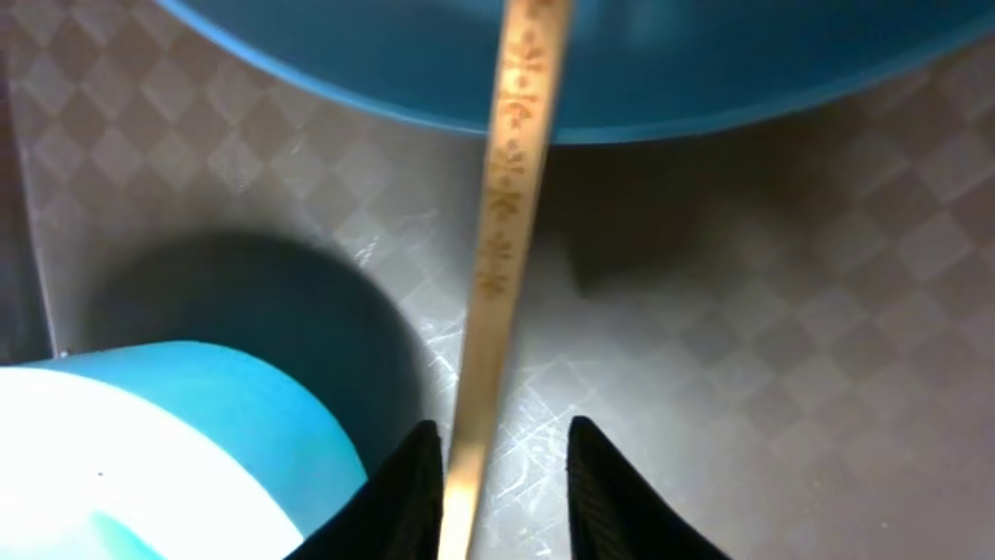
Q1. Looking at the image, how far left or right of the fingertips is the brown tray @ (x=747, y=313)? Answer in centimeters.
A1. right: 6.1

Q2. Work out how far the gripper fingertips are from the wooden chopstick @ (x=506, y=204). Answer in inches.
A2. 2.1

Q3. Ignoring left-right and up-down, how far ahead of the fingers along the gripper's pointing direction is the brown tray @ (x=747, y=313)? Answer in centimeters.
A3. 3.5

